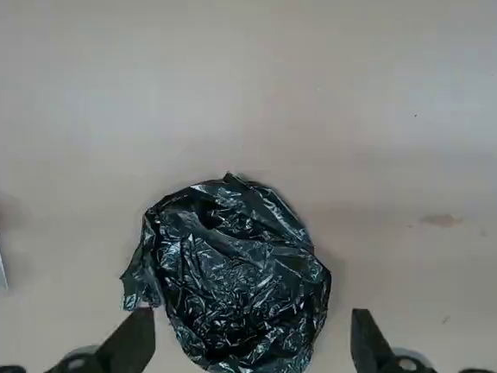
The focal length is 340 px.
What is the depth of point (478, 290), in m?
0.64
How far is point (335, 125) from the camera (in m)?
0.57
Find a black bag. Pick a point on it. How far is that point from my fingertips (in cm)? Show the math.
Where the fingertips would meet: at (254, 313), depth ≈ 15.6 cm
Black bag: at (229, 312), depth ≈ 62.7 cm
Forward = object depth - fingertip depth = 62.7 - 15.6 = 47.1 cm
Right of the fingertips ≈ -7.1 cm
Down from the fingertips ≈ 15.2 cm
Total distance = sqrt(forward^2 + right^2 + down^2) = sqrt(47.1^2 + (-7.1)^2 + 15.2^2) = 50.0 cm
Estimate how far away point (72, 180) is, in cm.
57.9
